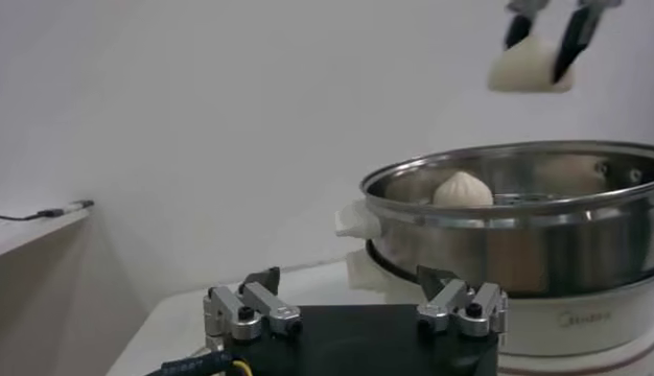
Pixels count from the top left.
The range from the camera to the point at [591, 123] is 29 in.
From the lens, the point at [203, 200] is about 27 in away.
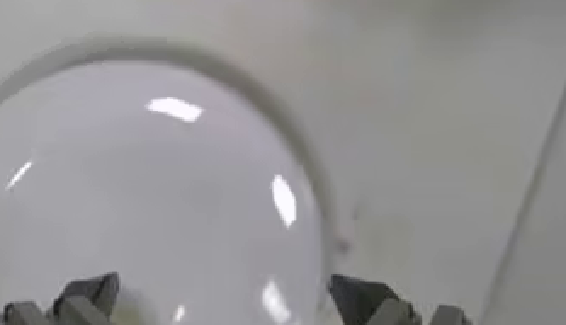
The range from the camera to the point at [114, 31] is 17 in.
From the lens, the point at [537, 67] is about 21 in away.
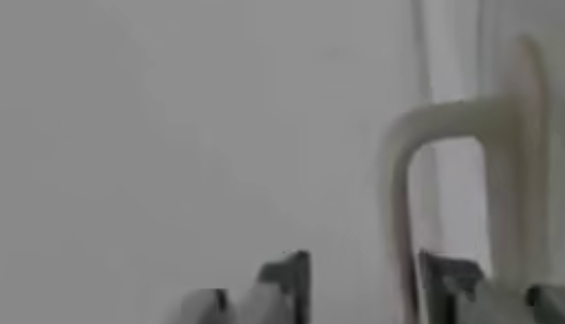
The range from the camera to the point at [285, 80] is 21 in.
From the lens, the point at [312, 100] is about 21 in away.
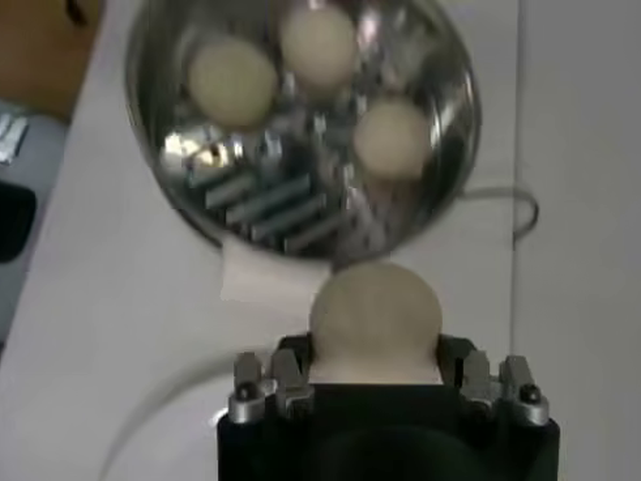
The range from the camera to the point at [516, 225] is 24 in.
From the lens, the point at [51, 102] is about 52 in away.
